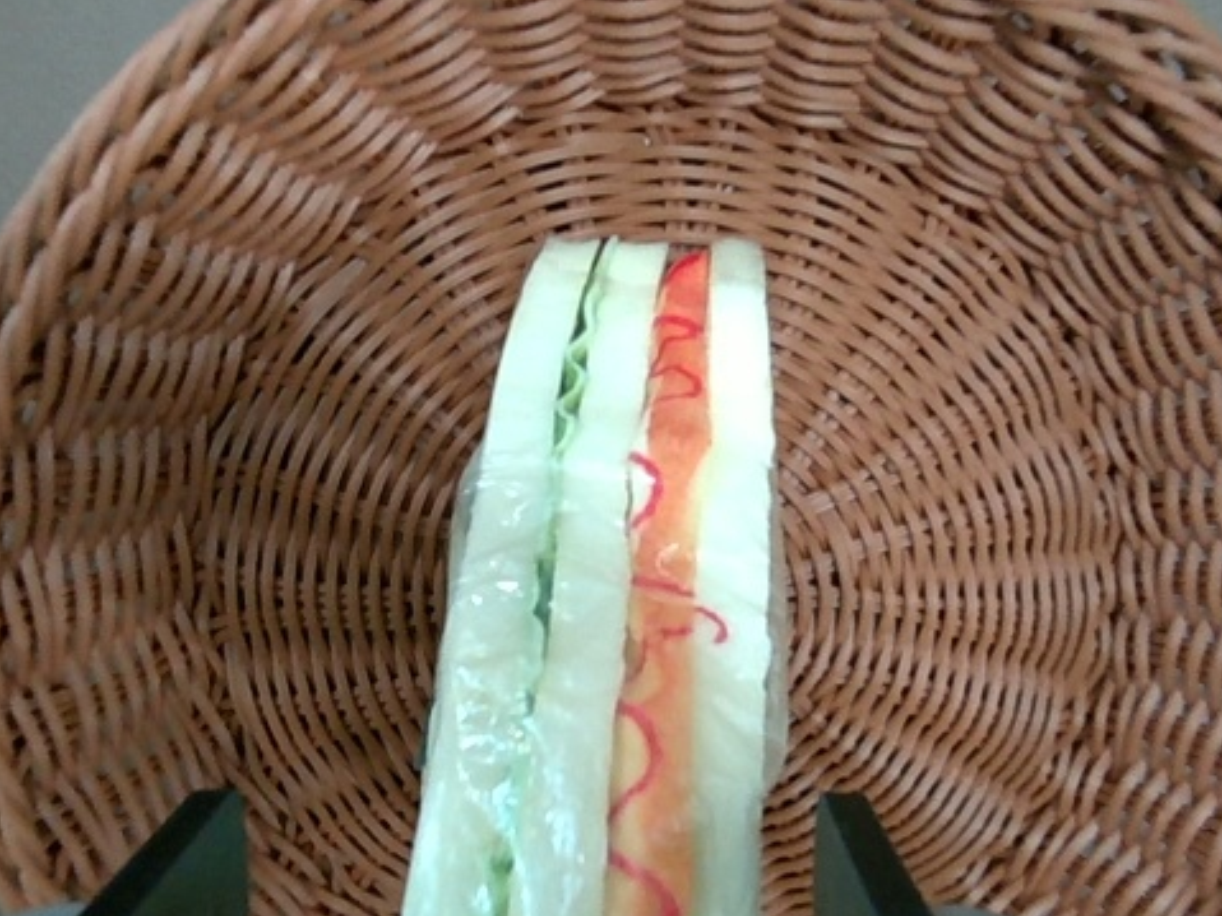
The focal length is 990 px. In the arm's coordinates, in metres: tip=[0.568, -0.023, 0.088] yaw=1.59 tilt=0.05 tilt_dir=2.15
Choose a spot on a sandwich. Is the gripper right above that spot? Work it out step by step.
Sandwich: at (608, 659)
Where the gripper would land: (538, 809)
Gap right in the image ≈ 0.012 m
Gap up in the image ≈ 0.029 m
Image right, in the arm's axes = (cos(yaw), sin(yaw)) = (cos(1.59), sin(1.59)) = (-0.019, 1.000)
Image up, in the arm's axes = (-sin(yaw), cos(yaw)) = (-1.000, -0.019)
Move = gap right × image right + gap up × image up = 0.012 × (-0.019, 1.000) + 0.029 × (-1.000, -0.019) = (-0.029, 0.011) m
Goal = tip + move = (0.568, -0.023) + (-0.029, 0.011) = (0.539, -0.012) m
Distance to move = √((-0.029)² + 0.011²) = 0.031 m
Lined up (within 0.02 m)? 0.031 ≥ 0.02, so no
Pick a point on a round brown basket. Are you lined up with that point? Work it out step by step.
Round brown basket: at (146, 376)
Where the gripper would land: (538, 809)
Gap right in the image ≈ -0.081 m
Gap up in the image ≈ 0.071 m
Image right, in the arm's axes = (cos(yaw), sin(yaw)) = (cos(1.59), sin(1.59)) = (-0.019, 1.000)
Image up, in the arm's axes = (-sin(yaw), cos(yaw)) = (-1.000, -0.019)
Move = gap right × image right + gap up × image up = -0.081 × (-0.019, 1.000) + 0.071 × (-1.000, -0.019) = (-0.069, -0.082) m
Goal = tip + move = (0.568, -0.023) + (-0.069, -0.082) = (0.499, -0.105) m
Distance to move = √((-0.069)² + (-0.082)²) = 0.107 m
Lined up (within 0.02 m)? 0.107 ≥ 0.02, so no
